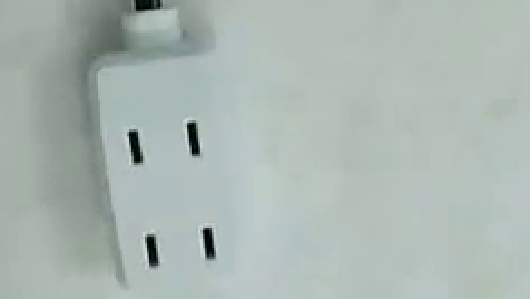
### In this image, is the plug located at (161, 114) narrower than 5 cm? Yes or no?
yes

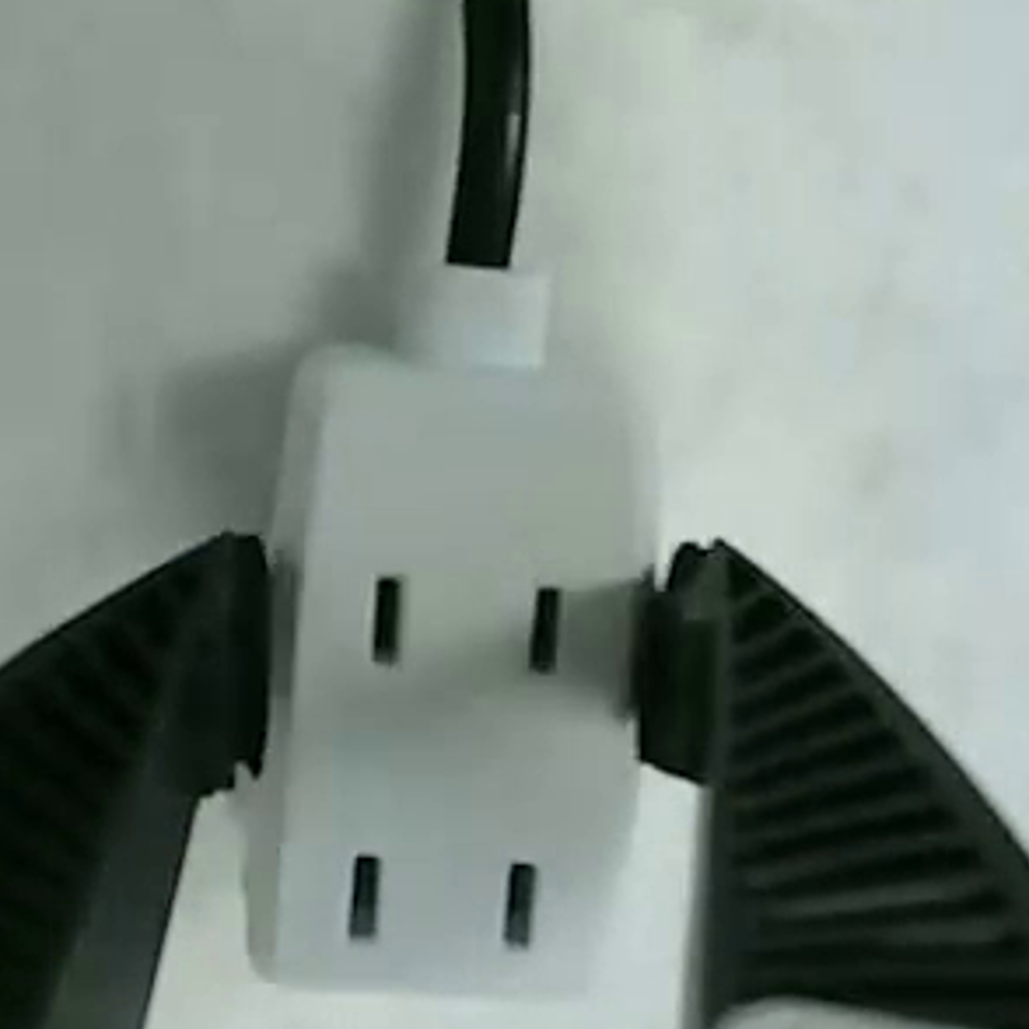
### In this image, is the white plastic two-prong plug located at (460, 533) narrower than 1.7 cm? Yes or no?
no

